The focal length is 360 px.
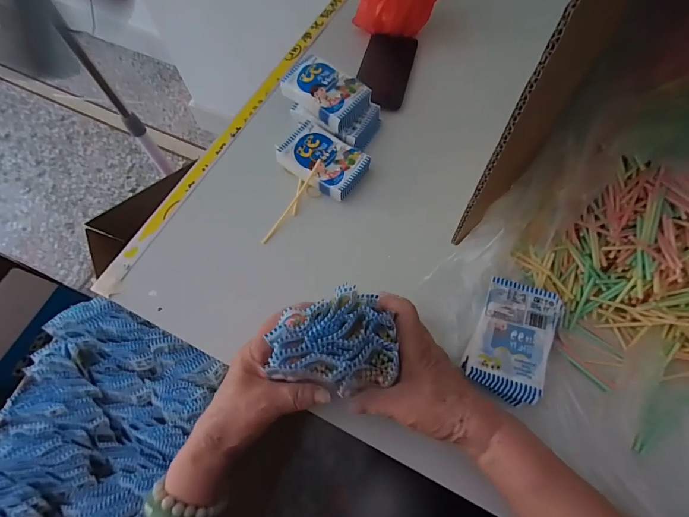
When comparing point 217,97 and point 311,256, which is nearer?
point 311,256

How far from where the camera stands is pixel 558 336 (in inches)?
14.90

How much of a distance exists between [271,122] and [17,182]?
136.6cm

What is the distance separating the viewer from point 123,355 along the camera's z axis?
46.3 cm

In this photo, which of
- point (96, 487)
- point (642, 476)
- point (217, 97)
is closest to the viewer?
point (642, 476)

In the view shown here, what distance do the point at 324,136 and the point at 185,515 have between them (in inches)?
16.66

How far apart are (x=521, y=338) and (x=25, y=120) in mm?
1940

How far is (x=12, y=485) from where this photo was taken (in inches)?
15.96

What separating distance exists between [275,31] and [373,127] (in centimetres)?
99.8

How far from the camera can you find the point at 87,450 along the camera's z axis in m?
0.429

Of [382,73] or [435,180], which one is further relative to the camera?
[382,73]

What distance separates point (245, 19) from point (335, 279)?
1.143 m

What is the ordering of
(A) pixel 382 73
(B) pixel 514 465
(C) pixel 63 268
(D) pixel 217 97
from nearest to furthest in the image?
1. (B) pixel 514 465
2. (A) pixel 382 73
3. (C) pixel 63 268
4. (D) pixel 217 97

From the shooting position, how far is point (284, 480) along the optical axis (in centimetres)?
89.8

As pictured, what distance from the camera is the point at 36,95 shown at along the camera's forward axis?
1487 mm

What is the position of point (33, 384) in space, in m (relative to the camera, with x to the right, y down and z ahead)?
(-0.397, 0.160, 0.460)

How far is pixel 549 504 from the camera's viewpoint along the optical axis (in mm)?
262

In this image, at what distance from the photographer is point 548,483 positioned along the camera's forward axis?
10.49 inches

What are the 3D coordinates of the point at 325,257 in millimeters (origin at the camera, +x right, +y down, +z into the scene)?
(-24, -1, 464)

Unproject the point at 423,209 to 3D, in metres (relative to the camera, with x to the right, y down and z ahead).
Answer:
(0.106, -0.066, 0.482)

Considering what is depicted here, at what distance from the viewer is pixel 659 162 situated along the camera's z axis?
365 mm

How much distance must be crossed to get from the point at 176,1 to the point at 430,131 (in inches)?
40.35

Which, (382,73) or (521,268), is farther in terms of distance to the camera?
(382,73)
